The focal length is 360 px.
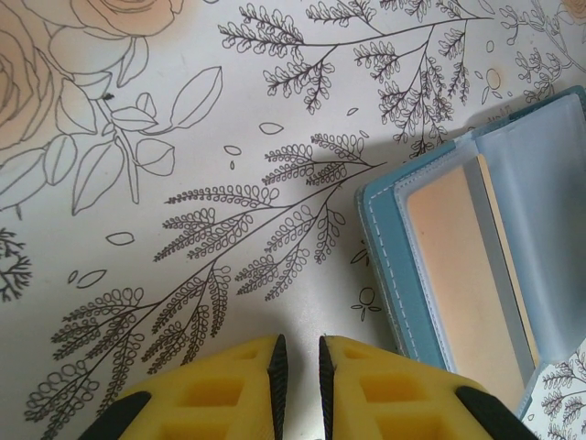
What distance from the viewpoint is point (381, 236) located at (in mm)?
92

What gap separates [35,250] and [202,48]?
0.06 metres

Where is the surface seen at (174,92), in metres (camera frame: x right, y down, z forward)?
(-0.030, -0.032, 0.087)

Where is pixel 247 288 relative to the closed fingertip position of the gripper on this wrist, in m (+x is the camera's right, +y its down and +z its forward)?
(-0.014, -0.017, -0.001)

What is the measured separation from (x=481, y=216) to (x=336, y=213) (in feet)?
0.18

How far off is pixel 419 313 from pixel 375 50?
85 millimetres

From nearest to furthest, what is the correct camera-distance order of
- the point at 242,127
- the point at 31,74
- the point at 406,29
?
the point at 31,74 → the point at 242,127 → the point at 406,29

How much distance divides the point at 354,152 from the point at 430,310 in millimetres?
51

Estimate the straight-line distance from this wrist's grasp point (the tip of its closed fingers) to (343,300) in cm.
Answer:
2.1

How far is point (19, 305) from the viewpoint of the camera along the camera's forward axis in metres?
0.07

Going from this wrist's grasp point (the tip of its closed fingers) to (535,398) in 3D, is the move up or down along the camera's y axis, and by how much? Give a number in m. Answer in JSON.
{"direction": "down", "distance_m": 0.040}

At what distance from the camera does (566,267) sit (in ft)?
0.48

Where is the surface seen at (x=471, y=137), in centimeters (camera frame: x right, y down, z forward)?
(6.3, -3.0, 12.8)

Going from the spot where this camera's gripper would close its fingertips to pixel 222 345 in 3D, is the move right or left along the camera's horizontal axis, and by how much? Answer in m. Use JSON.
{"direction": "left", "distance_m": 0.020}

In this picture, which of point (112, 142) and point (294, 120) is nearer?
point (112, 142)

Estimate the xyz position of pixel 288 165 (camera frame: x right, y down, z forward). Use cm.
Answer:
(-0.2, -1.6, 10.1)

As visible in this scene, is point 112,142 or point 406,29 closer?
point 112,142

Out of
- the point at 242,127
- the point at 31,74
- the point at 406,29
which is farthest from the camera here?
the point at 406,29

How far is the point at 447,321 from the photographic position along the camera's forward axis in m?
0.10

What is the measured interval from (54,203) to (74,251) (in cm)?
1.1

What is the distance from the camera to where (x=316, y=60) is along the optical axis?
0.11 meters

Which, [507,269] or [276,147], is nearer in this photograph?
[276,147]

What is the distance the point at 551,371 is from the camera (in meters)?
0.15

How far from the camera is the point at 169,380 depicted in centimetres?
6.7

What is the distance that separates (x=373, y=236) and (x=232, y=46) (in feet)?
0.21

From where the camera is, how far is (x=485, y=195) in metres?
0.13

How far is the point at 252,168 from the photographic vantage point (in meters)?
0.10
